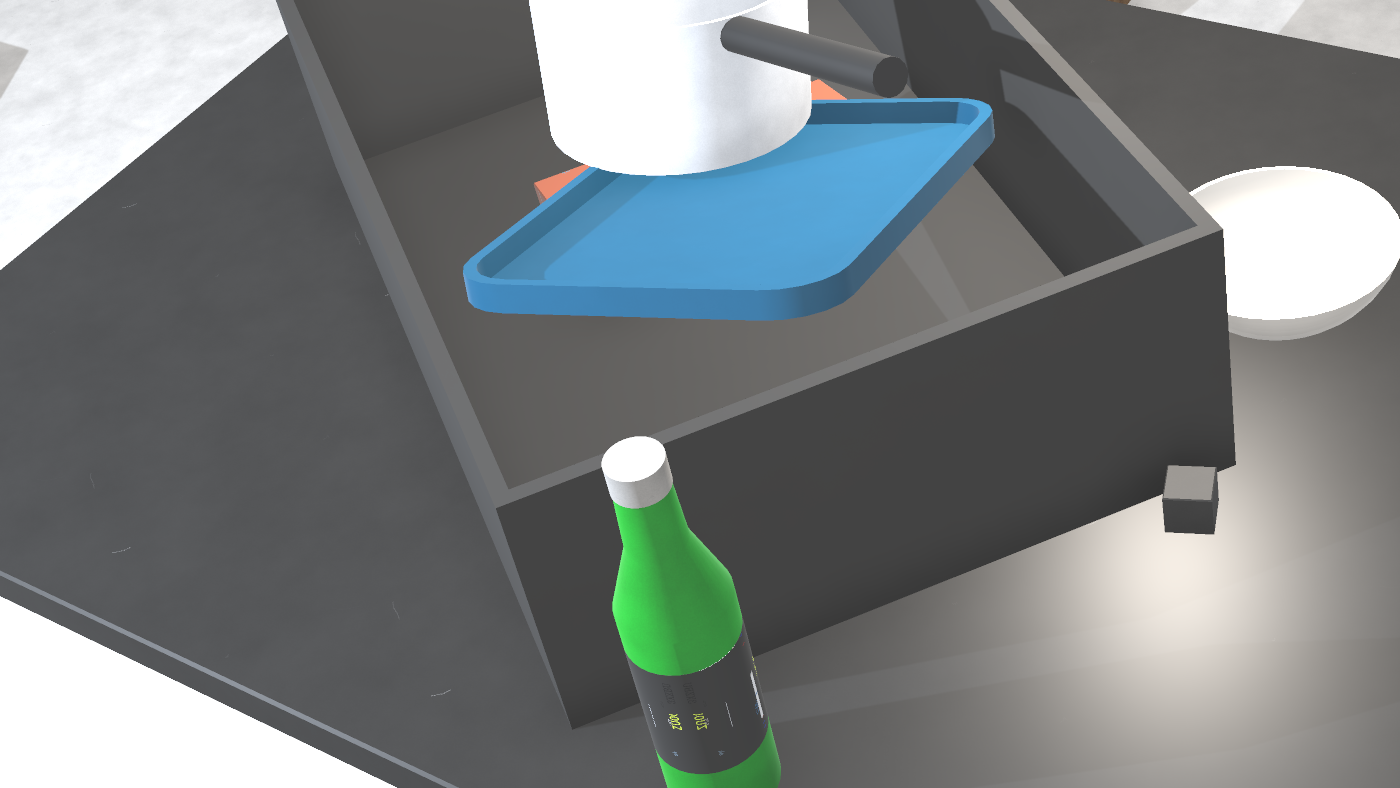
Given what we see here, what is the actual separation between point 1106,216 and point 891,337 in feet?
0.557

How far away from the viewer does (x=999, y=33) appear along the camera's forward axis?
141.7cm

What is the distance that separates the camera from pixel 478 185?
5.455 ft

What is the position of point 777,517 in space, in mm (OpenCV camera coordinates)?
(40, 64, 1230)

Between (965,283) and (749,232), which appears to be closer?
(749,232)

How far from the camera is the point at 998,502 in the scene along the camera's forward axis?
127.9 cm

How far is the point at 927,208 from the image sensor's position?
51.85 inches

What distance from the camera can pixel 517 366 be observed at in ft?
4.938

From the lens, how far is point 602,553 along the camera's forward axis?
1.203 m

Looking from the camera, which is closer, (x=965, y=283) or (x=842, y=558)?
(x=842, y=558)

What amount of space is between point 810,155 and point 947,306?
0.130m

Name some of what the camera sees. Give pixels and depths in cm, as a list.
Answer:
- tray (739, 222): 134.2 cm
- bottle (684, 634): 111.4 cm

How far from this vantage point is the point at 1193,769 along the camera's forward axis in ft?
3.855

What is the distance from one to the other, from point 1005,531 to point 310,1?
64.8 cm

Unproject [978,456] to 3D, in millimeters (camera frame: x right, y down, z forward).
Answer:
(148, 33, 1253)

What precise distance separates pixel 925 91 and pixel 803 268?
15.65 inches

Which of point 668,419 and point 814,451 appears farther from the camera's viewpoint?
point 668,419

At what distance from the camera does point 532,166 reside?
166.7cm
